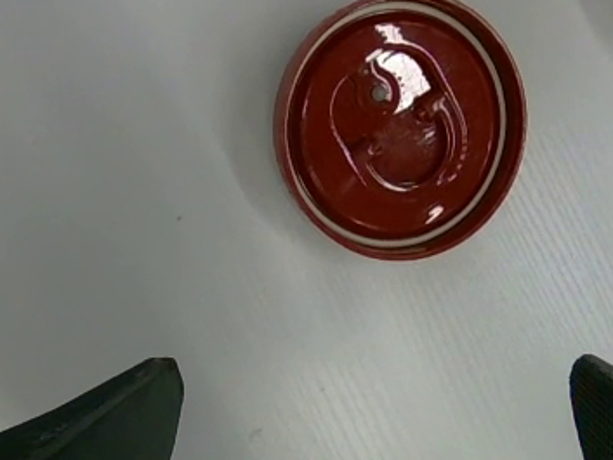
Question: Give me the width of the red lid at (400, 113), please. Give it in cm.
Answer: 12 centimetres

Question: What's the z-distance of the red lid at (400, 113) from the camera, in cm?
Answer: 31 centimetres

